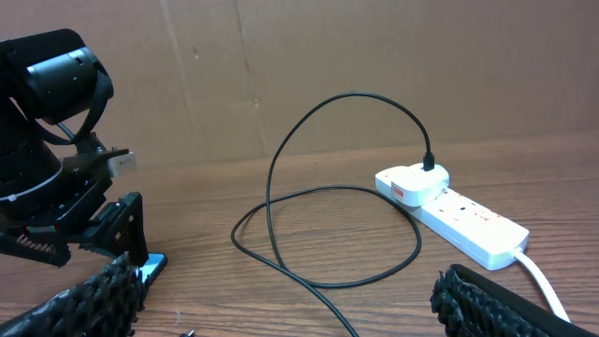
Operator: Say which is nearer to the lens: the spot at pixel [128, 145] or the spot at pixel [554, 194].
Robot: the spot at pixel [554, 194]
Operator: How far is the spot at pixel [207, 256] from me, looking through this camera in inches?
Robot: 15.5 in
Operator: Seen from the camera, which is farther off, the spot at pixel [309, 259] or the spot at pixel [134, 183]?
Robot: the spot at pixel [134, 183]
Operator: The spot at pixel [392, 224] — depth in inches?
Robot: 15.5 in
